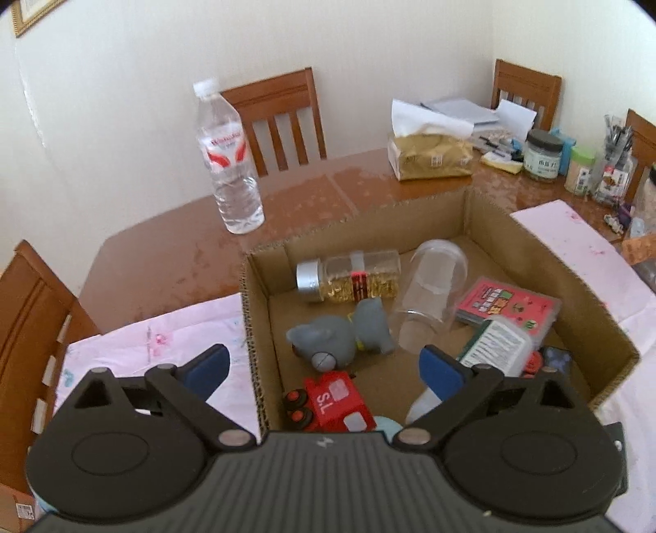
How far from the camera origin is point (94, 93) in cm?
73.1

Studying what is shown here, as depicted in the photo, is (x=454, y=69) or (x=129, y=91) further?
(x=454, y=69)

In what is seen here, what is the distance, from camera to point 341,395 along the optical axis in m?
0.175

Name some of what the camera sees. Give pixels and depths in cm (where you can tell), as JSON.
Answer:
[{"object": "water bottle", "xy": [229, 160]}, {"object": "red toy train", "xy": [338, 404], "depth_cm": 17.1}, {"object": "cardboard box", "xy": [532, 246], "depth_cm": 22.4}, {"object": "glitter jar", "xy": [348, 276], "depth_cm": 25.7}, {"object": "grey toy", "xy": [340, 334], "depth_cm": 21.0}, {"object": "clear cup", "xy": [430, 291]}]

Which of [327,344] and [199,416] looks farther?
[327,344]

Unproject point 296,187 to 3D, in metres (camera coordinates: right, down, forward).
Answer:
(-0.047, -0.150, 0.502)

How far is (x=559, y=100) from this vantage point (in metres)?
0.791

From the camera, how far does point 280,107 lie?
3.194ft

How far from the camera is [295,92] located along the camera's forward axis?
3.135ft

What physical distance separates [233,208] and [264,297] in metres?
0.164

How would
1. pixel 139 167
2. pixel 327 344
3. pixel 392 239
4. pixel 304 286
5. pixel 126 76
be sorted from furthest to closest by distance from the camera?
1. pixel 139 167
2. pixel 126 76
3. pixel 392 239
4. pixel 304 286
5. pixel 327 344

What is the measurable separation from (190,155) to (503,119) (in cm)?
130.9

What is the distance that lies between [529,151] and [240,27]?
992 mm

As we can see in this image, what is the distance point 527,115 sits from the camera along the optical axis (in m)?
0.929

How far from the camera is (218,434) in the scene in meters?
0.061

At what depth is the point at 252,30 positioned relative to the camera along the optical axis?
0.797 meters

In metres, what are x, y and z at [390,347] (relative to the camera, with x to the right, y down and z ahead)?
(0.048, 0.052, 0.214)
